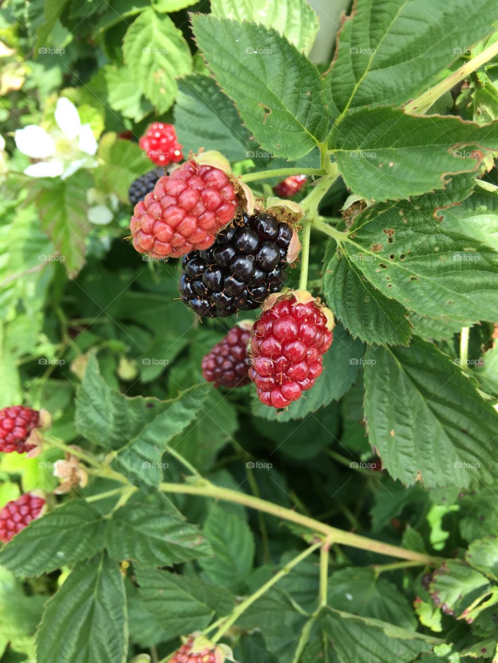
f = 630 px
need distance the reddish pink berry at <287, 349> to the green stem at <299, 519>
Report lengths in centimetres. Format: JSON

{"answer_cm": 8.0}

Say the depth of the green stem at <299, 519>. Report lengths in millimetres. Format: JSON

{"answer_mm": 180}

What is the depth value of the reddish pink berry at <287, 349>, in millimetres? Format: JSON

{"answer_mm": 118}

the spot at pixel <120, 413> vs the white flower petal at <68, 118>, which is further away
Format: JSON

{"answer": "white flower petal at <68, 118>"}

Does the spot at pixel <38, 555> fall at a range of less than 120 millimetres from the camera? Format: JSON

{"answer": false}

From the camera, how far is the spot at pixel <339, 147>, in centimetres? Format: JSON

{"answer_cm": 11.8}

